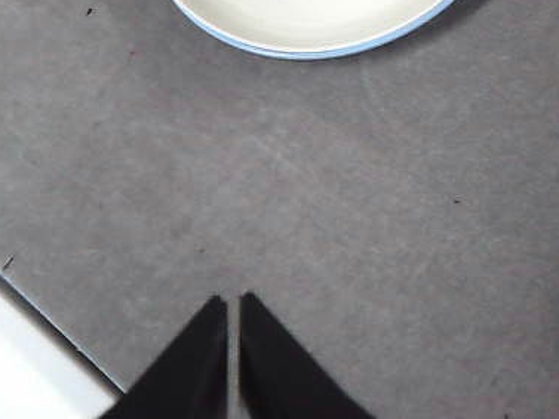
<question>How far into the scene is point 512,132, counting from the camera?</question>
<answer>Roughly 33 cm.</answer>
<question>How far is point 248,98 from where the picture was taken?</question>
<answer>Roughly 36 cm.</answer>
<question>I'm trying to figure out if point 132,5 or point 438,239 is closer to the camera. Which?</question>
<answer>Point 438,239.</answer>
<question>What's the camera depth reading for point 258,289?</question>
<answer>Roughly 34 cm.</answer>
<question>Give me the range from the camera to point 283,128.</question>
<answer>Roughly 35 cm.</answer>
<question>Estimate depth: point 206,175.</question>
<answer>Roughly 36 cm.</answer>
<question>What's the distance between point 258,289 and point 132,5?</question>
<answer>Roughly 19 cm.</answer>
